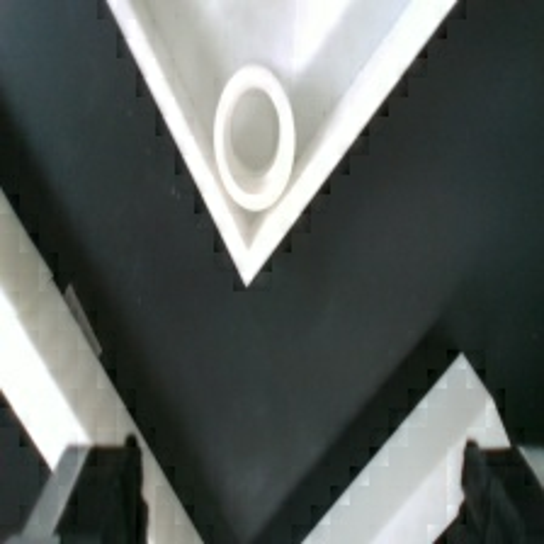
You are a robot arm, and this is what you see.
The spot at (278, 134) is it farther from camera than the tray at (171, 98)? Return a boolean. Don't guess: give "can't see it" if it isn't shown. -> True
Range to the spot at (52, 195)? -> Approximately 178 millimeters
